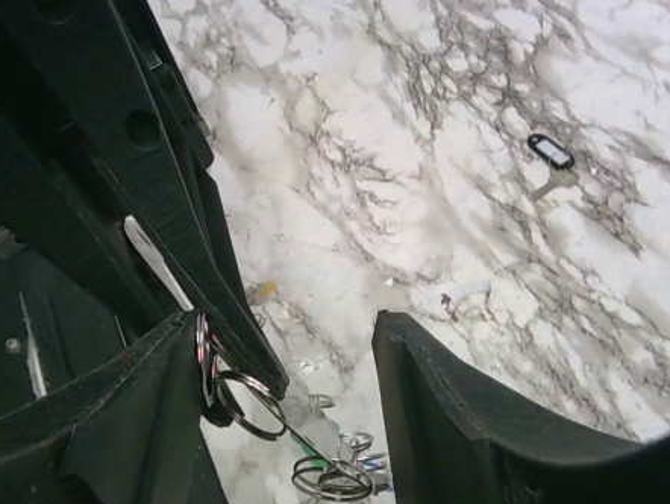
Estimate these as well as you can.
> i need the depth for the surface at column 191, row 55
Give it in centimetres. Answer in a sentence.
Relative to the camera, the surface at column 191, row 55 sits at a depth of 60.0 cm.
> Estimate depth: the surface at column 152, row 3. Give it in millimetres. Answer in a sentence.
The distance between the lens and the surface at column 152, row 3 is 638 mm.
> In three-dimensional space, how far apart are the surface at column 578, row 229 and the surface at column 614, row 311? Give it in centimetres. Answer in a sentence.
Going straight from the surface at column 578, row 229 to the surface at column 614, row 311 covers 7.7 cm.
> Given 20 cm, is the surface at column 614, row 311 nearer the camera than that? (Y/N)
N
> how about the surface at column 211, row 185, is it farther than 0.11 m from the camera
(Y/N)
Y
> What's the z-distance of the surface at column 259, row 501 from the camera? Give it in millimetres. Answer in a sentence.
The surface at column 259, row 501 lies at roughly 393 mm from the camera.
